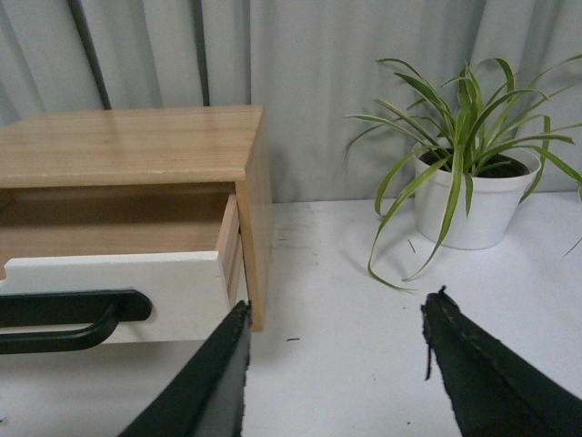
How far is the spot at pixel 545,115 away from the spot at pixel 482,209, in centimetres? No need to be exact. 20 centimetres
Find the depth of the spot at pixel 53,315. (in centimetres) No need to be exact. 25 centimetres
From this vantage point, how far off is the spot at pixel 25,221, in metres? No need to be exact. 0.43 metres
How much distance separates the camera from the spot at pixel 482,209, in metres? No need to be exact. 0.52 metres
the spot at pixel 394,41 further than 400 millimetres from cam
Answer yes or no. yes
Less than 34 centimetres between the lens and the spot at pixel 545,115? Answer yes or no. no
